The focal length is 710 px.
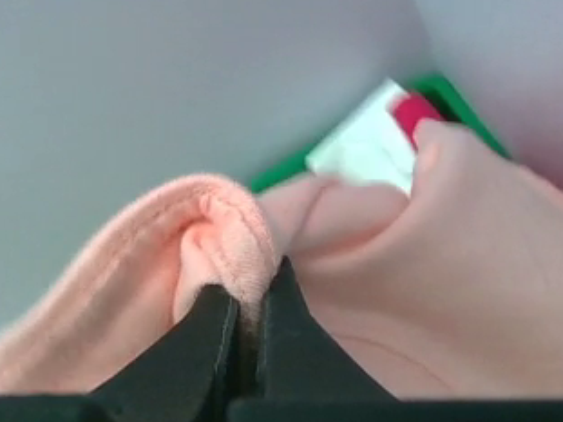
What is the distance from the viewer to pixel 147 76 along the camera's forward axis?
20.12 inches

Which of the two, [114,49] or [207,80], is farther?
[207,80]

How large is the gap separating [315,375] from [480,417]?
5.2 cm

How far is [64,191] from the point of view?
57.3 centimetres

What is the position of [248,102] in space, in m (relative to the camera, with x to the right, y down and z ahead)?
(-0.026, -0.087, 0.567)

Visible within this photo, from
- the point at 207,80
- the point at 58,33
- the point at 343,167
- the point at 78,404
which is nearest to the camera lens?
the point at 78,404

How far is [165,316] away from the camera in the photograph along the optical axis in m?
0.15

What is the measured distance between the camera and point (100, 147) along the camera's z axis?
54.9 centimetres

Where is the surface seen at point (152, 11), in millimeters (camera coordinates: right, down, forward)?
(-86, -133, 469)

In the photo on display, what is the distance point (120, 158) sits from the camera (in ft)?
1.85

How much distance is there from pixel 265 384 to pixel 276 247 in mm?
57

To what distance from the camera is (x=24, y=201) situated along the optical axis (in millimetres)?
566

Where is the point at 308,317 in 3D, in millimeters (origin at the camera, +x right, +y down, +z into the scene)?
(4, 16, 107)

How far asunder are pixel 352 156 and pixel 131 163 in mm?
186

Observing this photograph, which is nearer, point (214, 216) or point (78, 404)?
point (78, 404)

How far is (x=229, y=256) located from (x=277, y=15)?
0.40 metres

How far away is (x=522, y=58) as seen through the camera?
1.284 feet

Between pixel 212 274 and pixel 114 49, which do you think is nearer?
pixel 212 274

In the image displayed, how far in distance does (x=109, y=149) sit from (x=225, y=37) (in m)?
0.13

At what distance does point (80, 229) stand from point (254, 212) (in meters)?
0.50

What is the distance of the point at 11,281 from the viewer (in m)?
0.64

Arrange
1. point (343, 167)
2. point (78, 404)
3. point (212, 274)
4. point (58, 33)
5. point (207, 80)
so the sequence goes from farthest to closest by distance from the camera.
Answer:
point (343, 167)
point (207, 80)
point (58, 33)
point (212, 274)
point (78, 404)

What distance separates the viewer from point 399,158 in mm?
572
